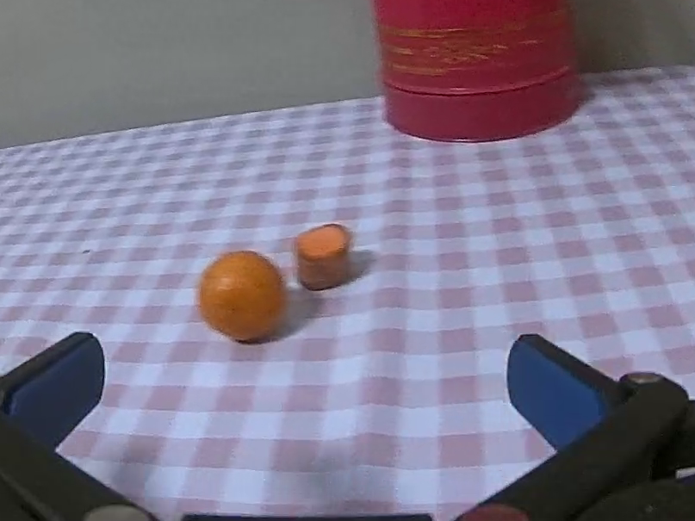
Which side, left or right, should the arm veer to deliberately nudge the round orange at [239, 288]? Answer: left
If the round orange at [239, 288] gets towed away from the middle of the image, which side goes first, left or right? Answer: left
